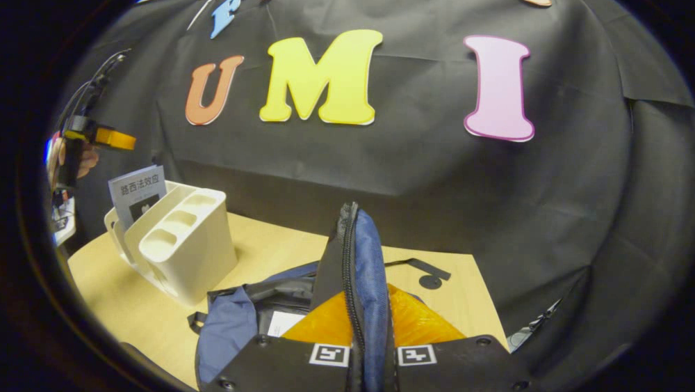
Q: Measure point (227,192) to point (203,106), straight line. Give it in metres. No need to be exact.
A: About 0.41m, straight-line.
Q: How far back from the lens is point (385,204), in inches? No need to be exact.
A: 21in or so.
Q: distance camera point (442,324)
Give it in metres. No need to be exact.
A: I'd estimate 0.08m.
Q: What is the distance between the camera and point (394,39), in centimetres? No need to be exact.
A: Roughly 42cm from the viewpoint.
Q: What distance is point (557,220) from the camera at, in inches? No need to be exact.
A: Close to 15in.
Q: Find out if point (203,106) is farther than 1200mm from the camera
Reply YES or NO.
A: NO.
